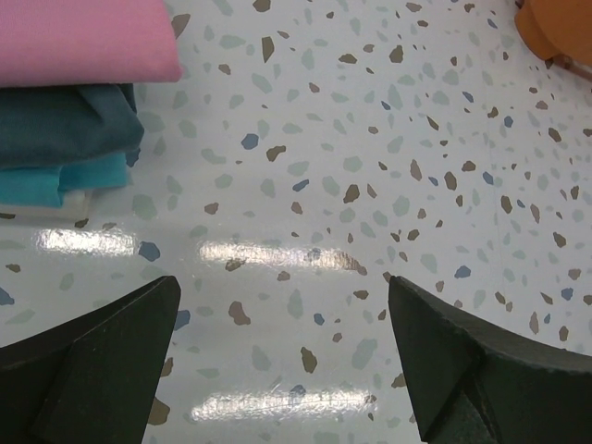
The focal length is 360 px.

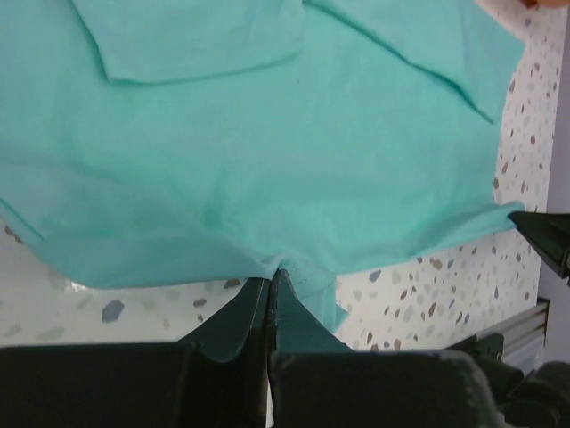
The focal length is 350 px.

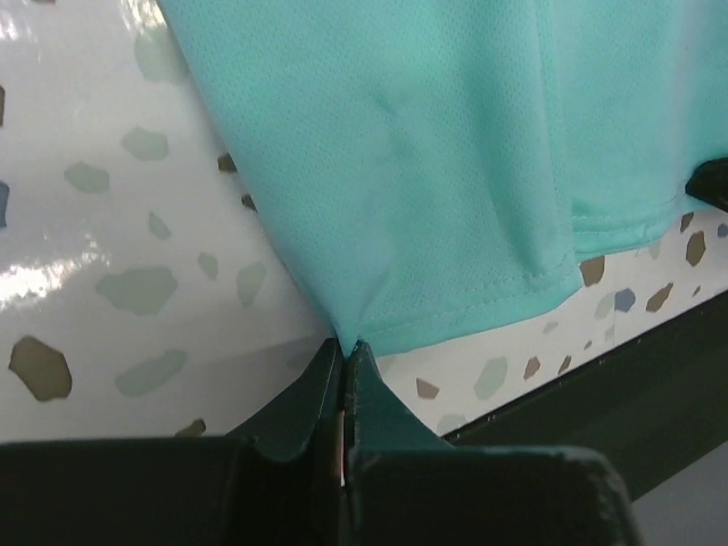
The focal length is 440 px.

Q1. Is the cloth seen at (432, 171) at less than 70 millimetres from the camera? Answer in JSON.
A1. {"answer": false}

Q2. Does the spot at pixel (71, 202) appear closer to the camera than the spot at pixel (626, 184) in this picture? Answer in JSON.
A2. {"answer": true}

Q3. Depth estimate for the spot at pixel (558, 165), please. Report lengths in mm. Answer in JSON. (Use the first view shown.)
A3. {"answer_mm": 407}

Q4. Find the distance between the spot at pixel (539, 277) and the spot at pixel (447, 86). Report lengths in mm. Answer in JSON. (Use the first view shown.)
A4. {"answer_mm": 218}

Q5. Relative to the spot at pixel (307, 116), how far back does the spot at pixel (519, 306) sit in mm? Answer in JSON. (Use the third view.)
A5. {"answer_mm": 37}

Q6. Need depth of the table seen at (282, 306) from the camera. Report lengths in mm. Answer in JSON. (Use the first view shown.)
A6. {"answer_mm": 269}

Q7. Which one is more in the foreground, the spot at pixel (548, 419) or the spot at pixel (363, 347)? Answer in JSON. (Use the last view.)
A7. {"answer": "spot at pixel (363, 347)"}

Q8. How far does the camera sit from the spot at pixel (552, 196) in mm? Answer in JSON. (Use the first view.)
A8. {"answer_mm": 393}

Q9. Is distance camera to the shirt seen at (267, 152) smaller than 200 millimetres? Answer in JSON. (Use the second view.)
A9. {"answer": false}

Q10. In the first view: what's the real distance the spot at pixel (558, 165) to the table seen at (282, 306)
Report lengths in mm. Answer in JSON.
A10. {"answer_mm": 360}

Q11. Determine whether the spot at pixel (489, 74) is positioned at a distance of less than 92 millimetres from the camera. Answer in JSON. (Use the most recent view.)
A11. {"answer": false}

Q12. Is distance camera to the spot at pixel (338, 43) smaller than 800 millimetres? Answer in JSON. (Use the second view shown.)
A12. {"answer": true}

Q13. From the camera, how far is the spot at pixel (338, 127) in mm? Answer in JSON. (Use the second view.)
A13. {"answer_mm": 322}

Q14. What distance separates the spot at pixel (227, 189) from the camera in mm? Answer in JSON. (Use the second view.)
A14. {"answer_mm": 265}

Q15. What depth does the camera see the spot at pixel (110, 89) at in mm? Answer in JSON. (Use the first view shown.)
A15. {"answer_mm": 180}

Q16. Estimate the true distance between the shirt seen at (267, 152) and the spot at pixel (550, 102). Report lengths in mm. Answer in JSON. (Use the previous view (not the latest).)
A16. {"answer_mm": 576}

